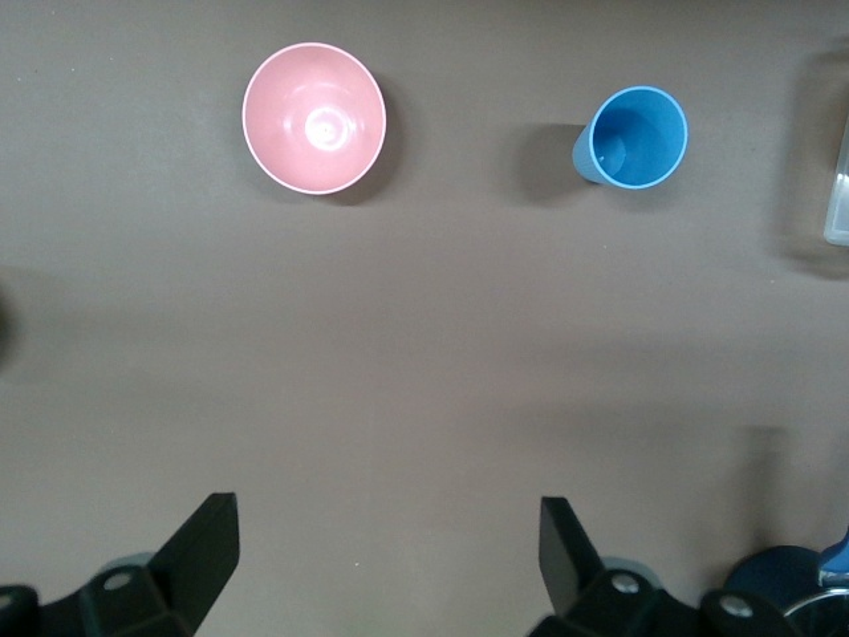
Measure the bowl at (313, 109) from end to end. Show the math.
Real size ≈ 13.7 cm
Endpoints: (314, 43), (314, 194)
Apparent size = 194 − 43 = 151 px
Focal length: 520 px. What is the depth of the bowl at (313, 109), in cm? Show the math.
Distance = focal length × real size ÷ apparent size = 520 × 13.7 ÷ 151 = 47.2 cm
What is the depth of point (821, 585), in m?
0.540
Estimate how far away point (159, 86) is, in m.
0.525
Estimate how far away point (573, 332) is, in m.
0.568
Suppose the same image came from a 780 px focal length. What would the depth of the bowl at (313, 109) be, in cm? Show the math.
Distance = focal length × real size ÷ apparent size = 780 × 13.7 ÷ 151 = 70.8 cm
